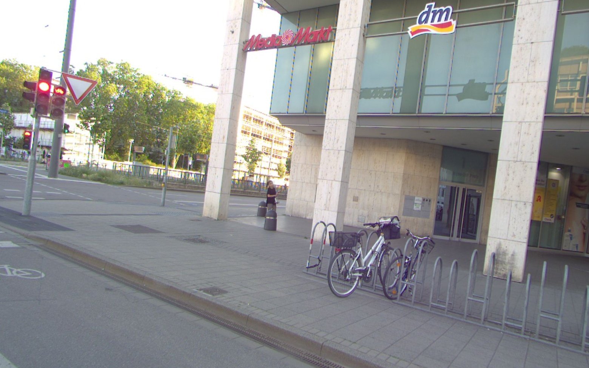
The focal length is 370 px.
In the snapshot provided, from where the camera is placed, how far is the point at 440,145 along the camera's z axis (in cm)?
1659

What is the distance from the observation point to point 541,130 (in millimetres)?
8294

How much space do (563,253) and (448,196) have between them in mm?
17856

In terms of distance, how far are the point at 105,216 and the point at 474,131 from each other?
1245 cm

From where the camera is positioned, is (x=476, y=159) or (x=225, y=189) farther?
(x=476, y=159)

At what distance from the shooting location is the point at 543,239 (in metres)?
19.8

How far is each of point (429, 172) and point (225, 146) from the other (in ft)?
29.7

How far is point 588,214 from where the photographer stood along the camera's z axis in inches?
679

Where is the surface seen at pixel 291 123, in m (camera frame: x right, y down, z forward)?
(-0.09, -2.68, 17.24)

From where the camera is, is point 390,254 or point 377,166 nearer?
point 390,254

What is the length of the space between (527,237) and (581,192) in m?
12.4

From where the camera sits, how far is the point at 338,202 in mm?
11289

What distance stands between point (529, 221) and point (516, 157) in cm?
148

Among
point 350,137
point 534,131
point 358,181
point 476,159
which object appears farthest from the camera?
point 476,159

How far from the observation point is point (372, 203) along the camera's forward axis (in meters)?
17.1

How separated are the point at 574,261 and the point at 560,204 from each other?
614 cm

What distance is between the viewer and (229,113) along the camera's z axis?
14.3 m

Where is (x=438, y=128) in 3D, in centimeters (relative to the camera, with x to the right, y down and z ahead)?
(528, -195, 1337)

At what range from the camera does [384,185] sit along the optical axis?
16905 mm

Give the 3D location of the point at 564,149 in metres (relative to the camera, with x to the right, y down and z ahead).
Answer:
(10.26, -1.28, 13.50)

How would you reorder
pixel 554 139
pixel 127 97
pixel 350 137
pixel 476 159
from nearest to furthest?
pixel 350 137, pixel 554 139, pixel 476 159, pixel 127 97

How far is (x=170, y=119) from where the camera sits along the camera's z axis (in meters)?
81.8

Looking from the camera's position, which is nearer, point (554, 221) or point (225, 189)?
point (225, 189)
